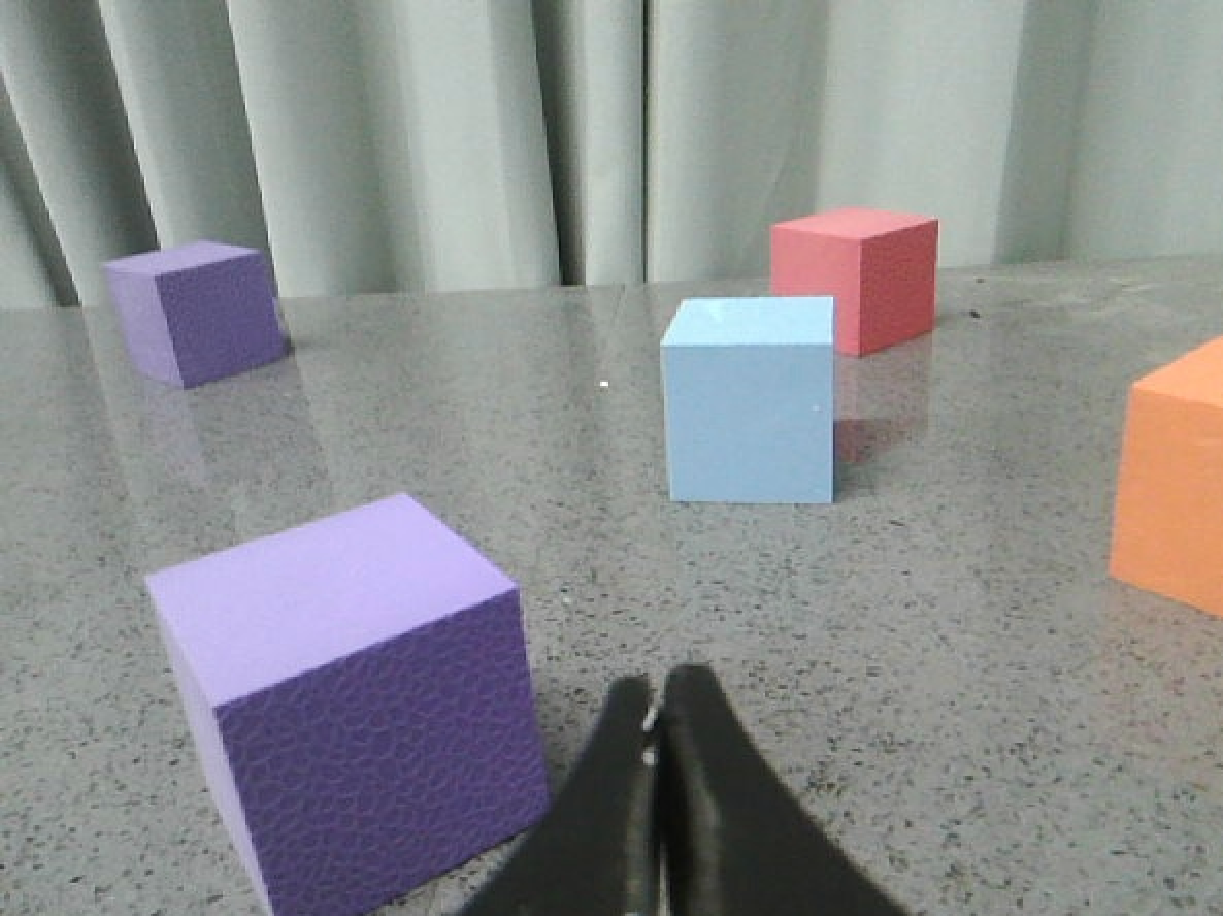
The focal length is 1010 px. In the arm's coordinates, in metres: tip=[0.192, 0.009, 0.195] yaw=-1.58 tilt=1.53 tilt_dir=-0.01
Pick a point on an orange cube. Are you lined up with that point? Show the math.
Orange cube: pixel (1217, 506)
Spot straight below the gripper: below the image
Error right in the image ≈ 0.146 m
Error up in the image ≈ 0.158 m
Image right, in the arm's axes = (cos(yaw), sin(yaw)) = (cos(-1.58), sin(-1.58)) = (-0.009, -1.000)
Image up, in the arm's axes = (-sin(yaw), cos(yaw)) = (1.000, -0.009)
Move = error right × image right + error up × image up = 0.146 × (-0.009, -1.000) + 0.158 × (1.000, -0.009) = (0.157, -0.147) m
Goal = tip + move = (0.192, 0.009) + (0.157, -0.147) = (0.349, -0.138) m
Length of the move = √(0.157² + (-0.147)²) = 0.215 m
Lined up (within 0.02 m)? 0.215 ≥ 0.02, so no
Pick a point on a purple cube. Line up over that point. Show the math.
Purple cube: pixel (345, 648)
Spot straight below the gripper: below the image
Error right in the image ≈ -0.064 m
Error up in the image ≈ 0.068 m
Image right, in the arm's axes = (cos(yaw), sin(yaw)) = (cos(-1.58), sin(-1.58)) = (-0.009, -1.000)
Image up, in the arm's axes = (-sin(yaw), cos(yaw)) = (1.000, -0.009)
Move = error right × image right + error up × image up = -0.064 × (-0.009, -1.000) + 0.068 × (1.000, -0.009) = (0.069, 0.063) m
Goal = tip + move = (0.192, 0.009) + (0.069, 0.063) = (0.261, 0.072) m
Length of the move = √(0.069² + 0.063²) = 0.093 m
Lined up before the move (within 0.02 m)? 0.093 ≥ 0.02, so no
